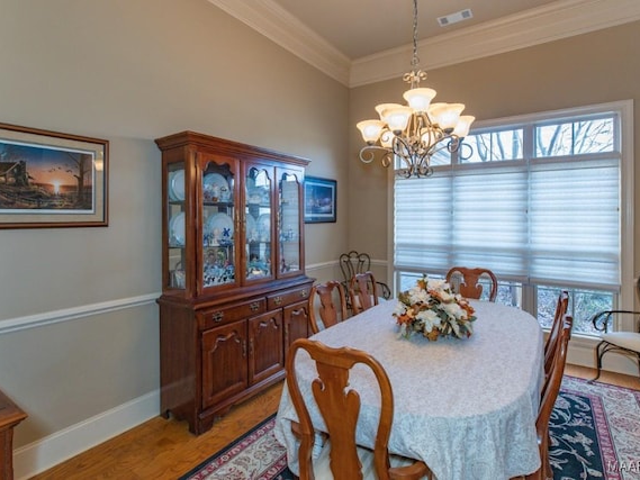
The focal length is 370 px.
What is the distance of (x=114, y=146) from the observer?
2.45 metres

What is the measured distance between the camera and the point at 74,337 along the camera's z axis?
7.54 feet

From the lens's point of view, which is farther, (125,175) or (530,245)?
(530,245)

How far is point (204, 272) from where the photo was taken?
264cm

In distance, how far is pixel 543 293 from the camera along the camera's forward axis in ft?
12.7

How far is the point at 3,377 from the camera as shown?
2.01 m

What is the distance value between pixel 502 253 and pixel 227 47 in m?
3.42

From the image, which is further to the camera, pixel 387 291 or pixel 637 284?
pixel 387 291

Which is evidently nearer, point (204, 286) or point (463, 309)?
point (463, 309)

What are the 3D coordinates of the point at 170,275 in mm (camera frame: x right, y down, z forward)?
(-1109, 266, 2723)

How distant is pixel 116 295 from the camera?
2.49m

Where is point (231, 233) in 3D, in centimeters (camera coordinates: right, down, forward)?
(-69, -5, 286)

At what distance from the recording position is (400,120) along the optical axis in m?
2.24

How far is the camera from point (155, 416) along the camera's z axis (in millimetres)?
2725

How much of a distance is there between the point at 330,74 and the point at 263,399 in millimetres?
3755

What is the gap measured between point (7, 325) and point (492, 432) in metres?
2.43

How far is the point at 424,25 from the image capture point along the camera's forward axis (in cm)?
385

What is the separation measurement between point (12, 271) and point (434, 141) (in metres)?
2.63

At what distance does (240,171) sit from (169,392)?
1.73 meters

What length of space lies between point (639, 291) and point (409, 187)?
2.45m

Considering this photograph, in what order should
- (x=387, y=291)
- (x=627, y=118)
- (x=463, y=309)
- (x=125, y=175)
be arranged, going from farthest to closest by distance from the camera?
1. (x=387, y=291)
2. (x=627, y=118)
3. (x=125, y=175)
4. (x=463, y=309)

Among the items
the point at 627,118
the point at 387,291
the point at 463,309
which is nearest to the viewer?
the point at 463,309

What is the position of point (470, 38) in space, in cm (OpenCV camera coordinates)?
(165, -221, 402)
